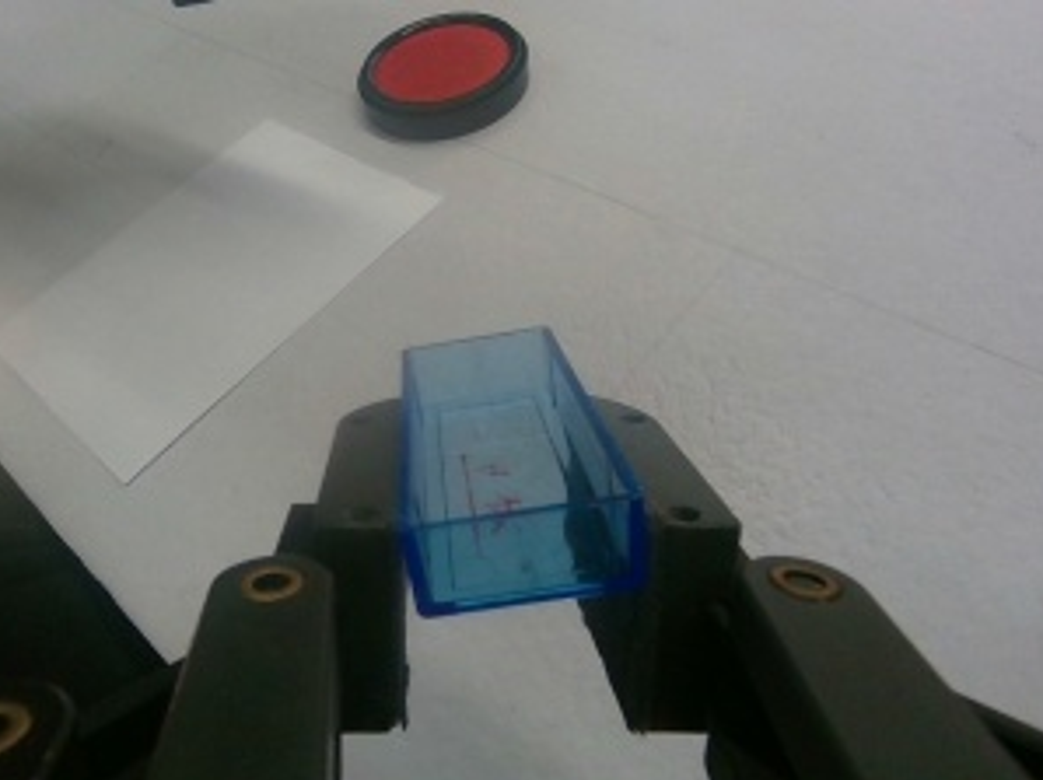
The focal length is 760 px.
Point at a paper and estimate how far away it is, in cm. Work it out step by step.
Location: (162, 320)
Endpoints: (57, 412), (343, 154)
Span in pixels = sqrt((343 - 57)^2 + (412 - 154)^2) = 385 px
Actual span ≈ 14.5 cm
Depth = focal length * actual span / span in pixels = 760 * 14.5 / 385 = 28.6 cm
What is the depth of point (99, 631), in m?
0.20
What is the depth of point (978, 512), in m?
0.18
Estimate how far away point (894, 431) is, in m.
0.19
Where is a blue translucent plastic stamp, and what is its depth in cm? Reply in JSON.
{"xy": [568, 554], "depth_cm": 7.6}
